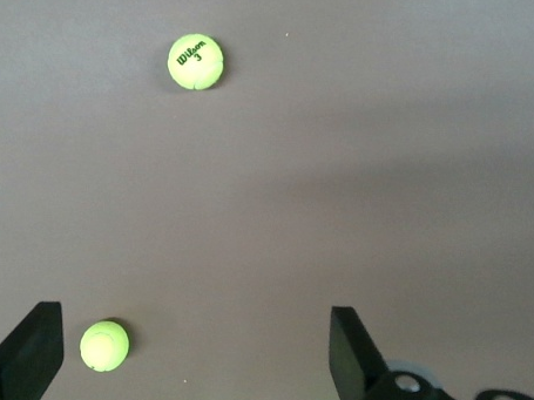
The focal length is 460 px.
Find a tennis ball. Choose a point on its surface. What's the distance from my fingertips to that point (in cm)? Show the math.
Where the fingertips would meet: at (196, 331), depth ≈ 16.4 cm
Tennis ball: at (194, 61), depth ≈ 54.3 cm
Ahead = object depth - fingertip depth = 54.3 - 16.4 = 37.9 cm
Right of the fingertips ≈ -2.7 cm
Down from the fingertips ≈ -18.0 cm
Total distance = √(ahead² + right² + down²) = √(37.9² + (-2.7)² + (-18.0)²) = 42.0 cm
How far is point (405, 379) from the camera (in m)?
0.104
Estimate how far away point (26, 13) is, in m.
0.601
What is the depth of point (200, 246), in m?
0.653
